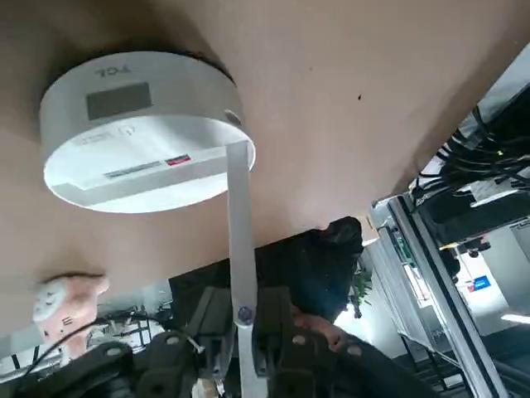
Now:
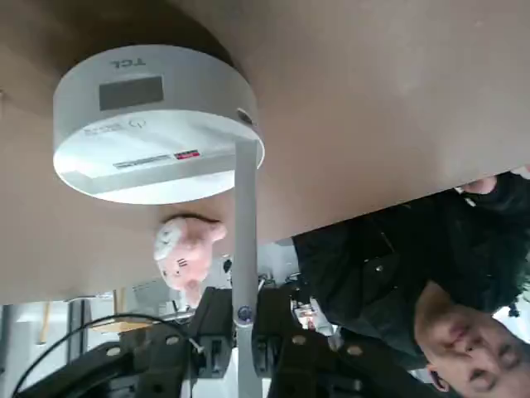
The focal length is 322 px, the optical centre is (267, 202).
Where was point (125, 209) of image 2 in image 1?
[5, 276]
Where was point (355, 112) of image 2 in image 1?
[221, 201]
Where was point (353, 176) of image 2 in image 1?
[221, 234]
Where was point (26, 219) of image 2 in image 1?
out of view
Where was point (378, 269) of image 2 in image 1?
hidden
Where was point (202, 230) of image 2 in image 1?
[87, 287]
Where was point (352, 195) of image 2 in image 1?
[221, 245]
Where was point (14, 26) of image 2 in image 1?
out of view
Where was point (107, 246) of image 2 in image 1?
out of view
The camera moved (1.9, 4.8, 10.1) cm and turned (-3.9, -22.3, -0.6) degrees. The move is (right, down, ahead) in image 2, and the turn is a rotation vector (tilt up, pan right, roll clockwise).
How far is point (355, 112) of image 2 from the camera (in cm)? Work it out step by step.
In image 1: (221, 201)
Lens distortion: small
Corrected for the turn = (221, 201) rotated by (3.9, 22.3, 0.6) degrees = (349, 179)
Parallax in y = 179 - 112 = 67 px
Pixels from centre = 179 - 202 = -23 px
Depth = (focal length · move down - pixels from centre · move ahead) / parallax = (322 · 4.8 - (-23) · 10.1) / 67 = (1545.6 - (-232.3)) / 67 = 1777.9 / 67 = 26.5 cm
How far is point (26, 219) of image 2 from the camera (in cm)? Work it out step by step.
In image 1: out of view, so can't triangulate
Depth by eye ≈ 34.3 cm
